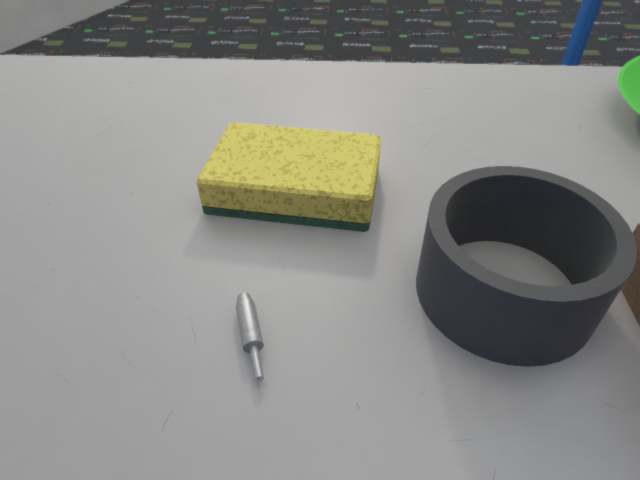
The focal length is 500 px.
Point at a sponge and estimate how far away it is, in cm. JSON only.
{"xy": [292, 176], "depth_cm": 29.6}
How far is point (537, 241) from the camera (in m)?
0.282
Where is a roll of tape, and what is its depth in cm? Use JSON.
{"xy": [535, 226], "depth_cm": 27.7}
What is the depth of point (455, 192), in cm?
25.2
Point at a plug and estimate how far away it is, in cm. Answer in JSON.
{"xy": [250, 331], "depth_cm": 23.8}
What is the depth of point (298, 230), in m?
0.303
